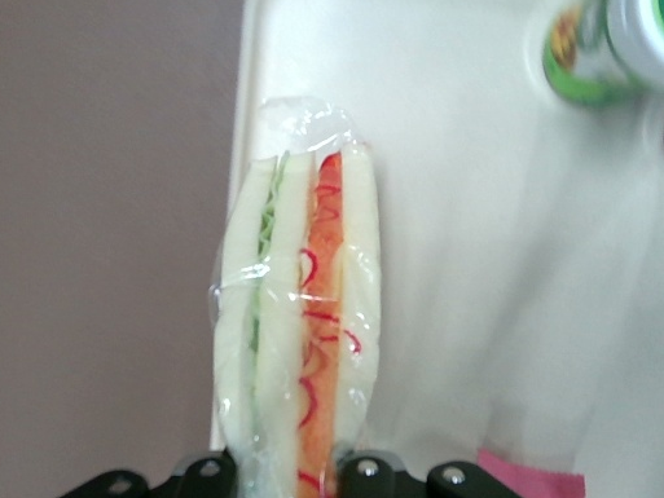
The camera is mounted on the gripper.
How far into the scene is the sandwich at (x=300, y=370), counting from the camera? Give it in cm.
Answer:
12.9 centimetres.
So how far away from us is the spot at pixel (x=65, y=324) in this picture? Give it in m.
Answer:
0.267 metres.
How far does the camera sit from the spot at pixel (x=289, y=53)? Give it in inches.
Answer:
9.3 inches.
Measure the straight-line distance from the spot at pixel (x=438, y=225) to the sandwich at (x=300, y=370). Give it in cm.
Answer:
13.9 centimetres.
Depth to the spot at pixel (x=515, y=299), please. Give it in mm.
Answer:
251 millimetres.
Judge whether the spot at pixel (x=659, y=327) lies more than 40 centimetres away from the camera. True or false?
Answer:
False.
